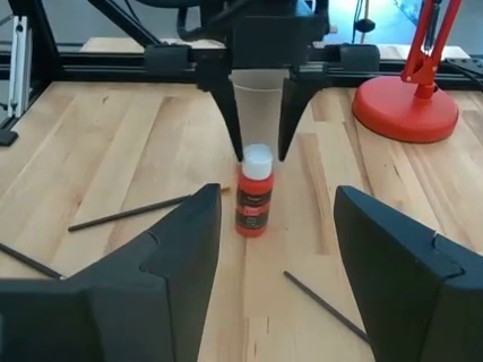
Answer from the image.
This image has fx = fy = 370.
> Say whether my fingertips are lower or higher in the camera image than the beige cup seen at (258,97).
Lower
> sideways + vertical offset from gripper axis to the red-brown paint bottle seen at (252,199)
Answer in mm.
Left 8mm, down 96mm
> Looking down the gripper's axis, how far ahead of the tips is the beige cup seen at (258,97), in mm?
263mm
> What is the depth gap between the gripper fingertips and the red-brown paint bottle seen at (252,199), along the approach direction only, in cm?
20.6cm
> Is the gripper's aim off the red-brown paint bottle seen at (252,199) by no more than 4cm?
No
